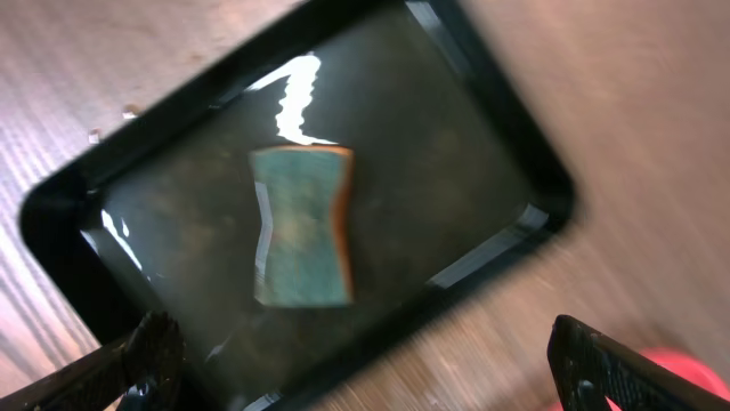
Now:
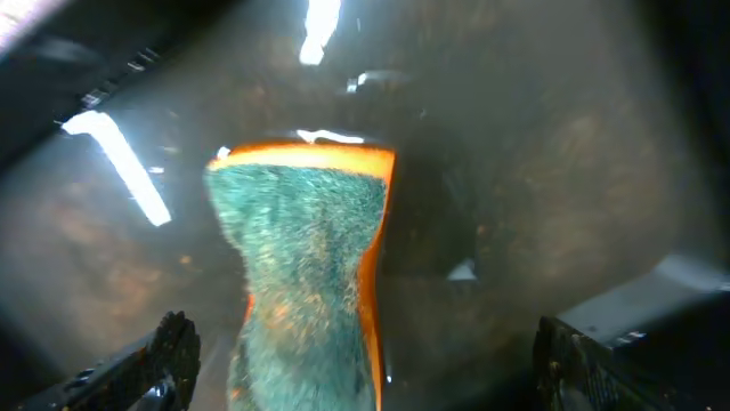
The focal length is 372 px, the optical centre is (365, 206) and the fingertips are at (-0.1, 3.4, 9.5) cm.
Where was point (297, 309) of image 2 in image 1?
[300, 227]
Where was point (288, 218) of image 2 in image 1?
[296, 175]
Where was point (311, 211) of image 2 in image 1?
[309, 172]
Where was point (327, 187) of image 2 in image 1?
[317, 160]
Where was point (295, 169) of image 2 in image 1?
[301, 151]
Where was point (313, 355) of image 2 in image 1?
[306, 254]
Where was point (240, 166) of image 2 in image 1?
[272, 151]
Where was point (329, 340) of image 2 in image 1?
[318, 243]
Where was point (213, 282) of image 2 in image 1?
[244, 234]
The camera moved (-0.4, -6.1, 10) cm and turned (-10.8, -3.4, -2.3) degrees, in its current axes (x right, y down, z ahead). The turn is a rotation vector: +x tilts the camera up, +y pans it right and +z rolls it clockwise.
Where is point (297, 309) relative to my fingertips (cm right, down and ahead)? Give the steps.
In image 1: (300, 227)
Lens distortion: small
With the camera's turn undone = (300, 227) rotated by (10.8, 3.4, 2.3) degrees = (323, 154)
Disparity in y = 154 − 309 = -155 px
Pixels from centre = 154 − 206 = -52 px
Depth = (focal length × move down − pixels from centre × move ahead) / disparity = (372 × (-6.1) − (-52) × 10) / (-155) = (-2269.2 − (-520)) / (-155) = -1749.2 / (-155) = 11.3 cm
Right of the camera = (x − centre x) × depth / focal length = (297 − 365) × 11.3 / 372 = -2.1 cm
Down from the camera = (y − centre y) × depth / focal length = (309 − 206) × 11.3 / 372 = 3.1 cm
From the fingertips = (right, down, depth) − fingertips = (-2.1, 3.1, 11.3) − (-0.1, 3.4, 9.5) = (-2.0, -0.3, 1.8) cm
Is that point where the fingertips would close? no
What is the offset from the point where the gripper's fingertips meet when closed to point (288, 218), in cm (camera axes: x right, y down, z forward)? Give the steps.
In image 1: (296, 175)
Lens distortion: small
With the camera's turn undone = (296, 175) rotated by (10.8, 3.4, 2.3) degrees = (319, 101)
Disparity in y = 101 − 218 = -117 px
Pixels from centre = 101 − 206 = -105 px
Depth = (focal length × move down − pixels from centre × move ahead) / disparity = (372 × (-6.1) − (-105) × 10) / (-117) = (-2269.2 − (-1050)) / (-117) = -1219.2 / (-117) = 10.4 cm
Right of the camera = (x − centre x) × depth / focal length = (288 − 365) × 10.4 / 372 = -2.2 cm
Down from the camera = (y − centre y) × depth / focal length = (218 − 206) × 10.4 / 372 = 0.3 cm
From the fingertips = (right, down, depth) − fingertips = (-2.2, 0.3, 10.4) − (-0.1, 3.4, 9.5) = (-2.1, -3.1, 0.9) cm
Is that point where the fingertips would close? no
